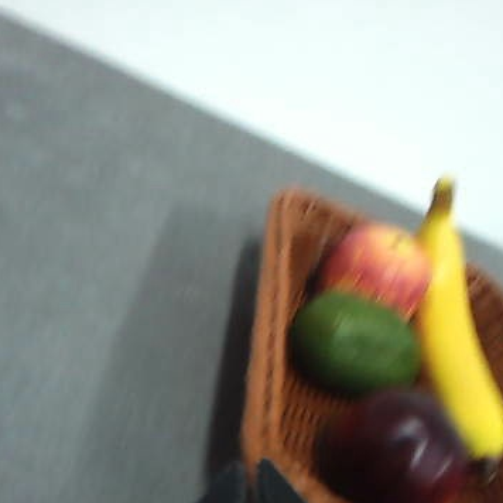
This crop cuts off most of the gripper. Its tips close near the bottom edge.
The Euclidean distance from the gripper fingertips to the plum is 170 mm.
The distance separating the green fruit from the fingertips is 231 mm.
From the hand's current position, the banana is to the right.
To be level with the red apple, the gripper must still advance 279 mm.
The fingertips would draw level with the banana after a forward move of 270 mm.
